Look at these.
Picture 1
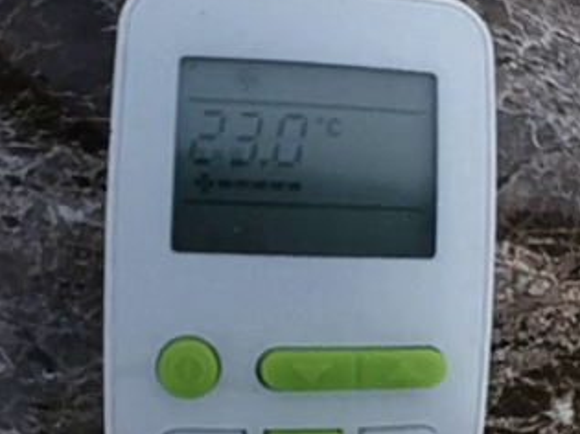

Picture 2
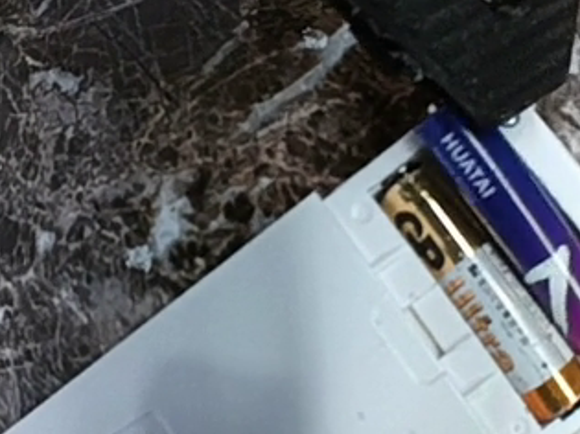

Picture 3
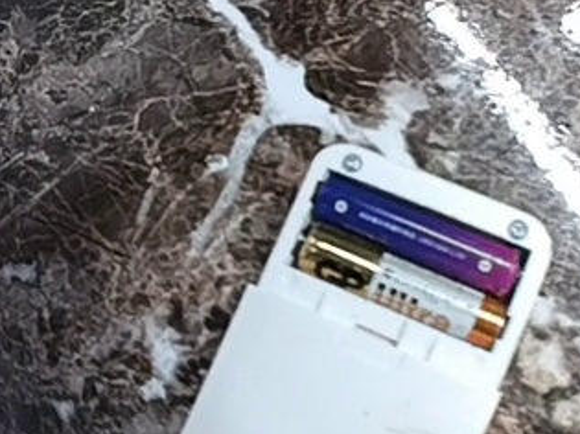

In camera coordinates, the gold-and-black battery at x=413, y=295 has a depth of 121 millimetres.
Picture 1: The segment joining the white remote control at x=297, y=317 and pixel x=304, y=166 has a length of 20 millimetres.
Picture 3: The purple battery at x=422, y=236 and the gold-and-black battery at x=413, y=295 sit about 12 millimetres from each other.
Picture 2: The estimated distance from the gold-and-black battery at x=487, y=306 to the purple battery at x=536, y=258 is 10 millimetres.
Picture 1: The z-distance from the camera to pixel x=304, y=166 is 84 millimetres.
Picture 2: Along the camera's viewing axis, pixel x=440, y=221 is 93 millimetres out.
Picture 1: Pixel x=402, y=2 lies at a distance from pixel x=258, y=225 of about 38 millimetres.
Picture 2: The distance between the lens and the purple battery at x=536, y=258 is 87 millimetres.
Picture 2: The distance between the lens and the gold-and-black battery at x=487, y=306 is 89 millimetres.
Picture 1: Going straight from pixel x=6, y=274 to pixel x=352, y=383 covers 57 millimetres.
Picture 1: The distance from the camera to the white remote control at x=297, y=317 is 83 millimetres.
